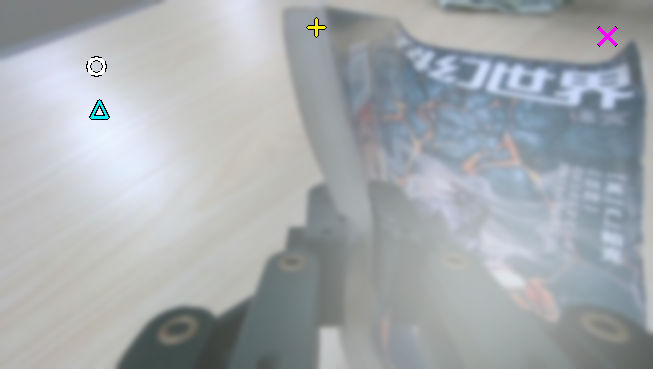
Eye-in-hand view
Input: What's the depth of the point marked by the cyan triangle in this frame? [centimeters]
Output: 27.8
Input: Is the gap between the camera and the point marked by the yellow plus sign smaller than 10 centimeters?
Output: Yes.
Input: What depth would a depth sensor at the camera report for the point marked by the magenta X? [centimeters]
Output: 29.9
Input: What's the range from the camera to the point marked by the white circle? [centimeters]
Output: 33.3
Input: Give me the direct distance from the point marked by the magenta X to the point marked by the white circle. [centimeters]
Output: 48.6
